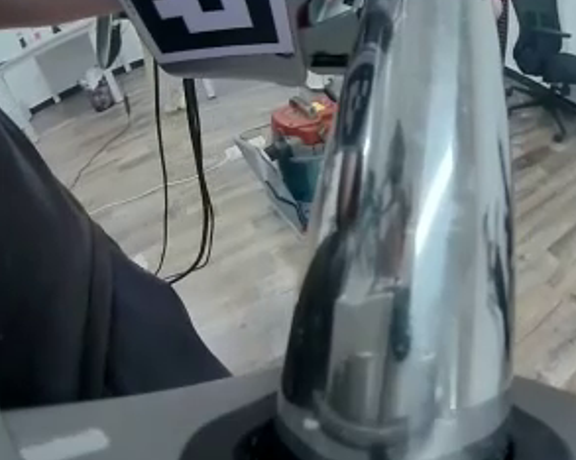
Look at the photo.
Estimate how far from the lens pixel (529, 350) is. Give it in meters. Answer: roughly 0.728 meters
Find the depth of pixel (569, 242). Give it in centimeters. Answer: roughly 89.7 centimeters
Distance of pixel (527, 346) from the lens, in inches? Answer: roughly 29.0 inches
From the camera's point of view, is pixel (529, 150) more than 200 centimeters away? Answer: no
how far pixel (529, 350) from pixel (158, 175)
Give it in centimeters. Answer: roughly 194.9 centimeters
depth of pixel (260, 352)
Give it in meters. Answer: roughly 0.987 meters
